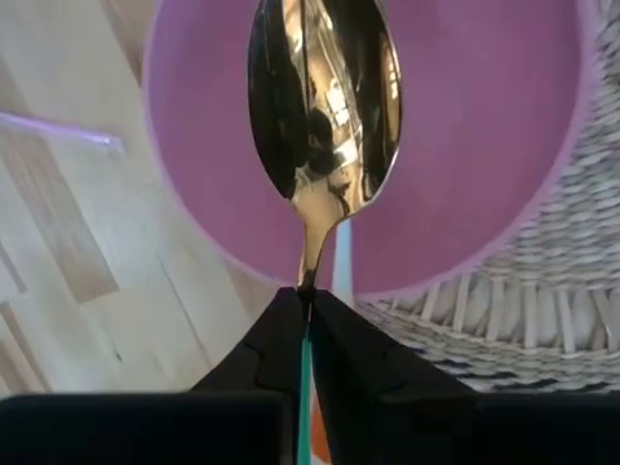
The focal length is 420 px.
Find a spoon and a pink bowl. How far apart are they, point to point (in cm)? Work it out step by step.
Spoon: pixel (323, 66), depth: about 9.4 cm
Pink bowl: pixel (530, 58), depth: about 13.0 cm
Difference in the image plane: about 7.2 cm
Depth difference = 13.0 - 9.4 = 3.6 cm
Straight-line distance = sqrt(difference in the image plane^2 + depth difference^2) = sqrt(7.2^2 + 3.6^2) = 8.0 cm
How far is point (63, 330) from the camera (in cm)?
33.3
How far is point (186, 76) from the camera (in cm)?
18.0
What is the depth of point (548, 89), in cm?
12.5
